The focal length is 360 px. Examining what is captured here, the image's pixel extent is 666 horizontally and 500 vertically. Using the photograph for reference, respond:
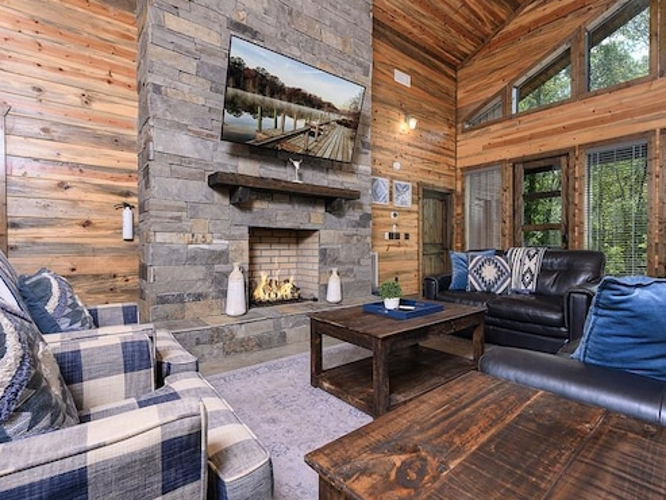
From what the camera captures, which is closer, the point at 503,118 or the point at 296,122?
the point at 296,122

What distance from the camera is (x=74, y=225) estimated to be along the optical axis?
326 centimetres

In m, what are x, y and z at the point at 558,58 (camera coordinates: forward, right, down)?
(4.76, 3.20, -2.70)

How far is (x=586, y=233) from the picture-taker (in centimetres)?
439

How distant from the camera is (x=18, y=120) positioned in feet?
10.0

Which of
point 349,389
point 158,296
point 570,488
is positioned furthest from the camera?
point 158,296

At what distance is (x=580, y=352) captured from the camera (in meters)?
1.04

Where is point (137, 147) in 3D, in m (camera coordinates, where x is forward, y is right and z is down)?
(3.46, -1.75, -0.92)

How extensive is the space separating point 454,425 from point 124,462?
2.18 feet

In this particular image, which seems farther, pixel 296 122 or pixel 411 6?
pixel 411 6

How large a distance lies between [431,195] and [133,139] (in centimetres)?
413

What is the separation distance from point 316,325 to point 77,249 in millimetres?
2309

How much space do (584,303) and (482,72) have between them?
462 cm

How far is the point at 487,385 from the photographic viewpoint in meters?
0.97

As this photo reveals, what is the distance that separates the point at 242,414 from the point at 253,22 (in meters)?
3.35

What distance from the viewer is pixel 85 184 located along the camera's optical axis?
3.29m

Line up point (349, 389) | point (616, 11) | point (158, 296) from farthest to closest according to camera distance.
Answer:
point (616, 11), point (158, 296), point (349, 389)

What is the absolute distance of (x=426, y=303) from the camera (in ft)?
8.31

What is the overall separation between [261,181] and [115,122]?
1.37 m

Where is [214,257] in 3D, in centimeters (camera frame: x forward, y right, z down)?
(327, -102, 7)

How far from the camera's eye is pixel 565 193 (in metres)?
4.60

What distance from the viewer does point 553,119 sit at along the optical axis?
15.4 ft

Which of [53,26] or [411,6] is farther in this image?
[411,6]
